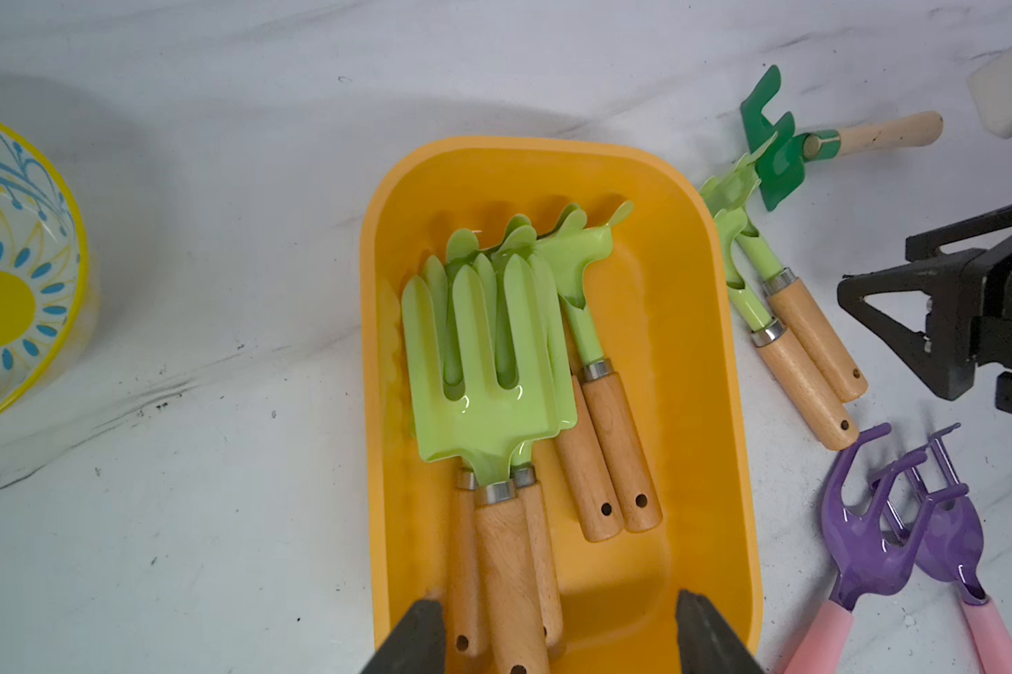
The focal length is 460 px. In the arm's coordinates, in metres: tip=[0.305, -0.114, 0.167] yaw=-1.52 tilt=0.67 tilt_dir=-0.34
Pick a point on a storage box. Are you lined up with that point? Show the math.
Storage box: at (379, 440)
Spot straight below the gripper: (473, 511)
Offset right in the image ≈ -0.039 m
Offset up in the image ≈ 0.031 m
Image right, in the arm's axes = (cos(yaw), sin(yaw)) = (cos(-1.52), sin(-1.52)) = (0.051, -0.999)
Image up, in the arm's axes = (-sin(yaw), cos(yaw)) = (0.999, 0.051)
Move = offset right × image right + offset up × image up = -0.039 × (0.051, -0.999) + 0.031 × (0.999, 0.051) = (0.029, 0.041) m
Target = tip + move = (0.305, -0.114) + (0.029, 0.041) = (0.334, -0.073) m
Length of the move = √(0.029² + 0.041²) = 0.050 m
Lined up (within 0.02 m)? 0.050 ≥ 0.02, so no
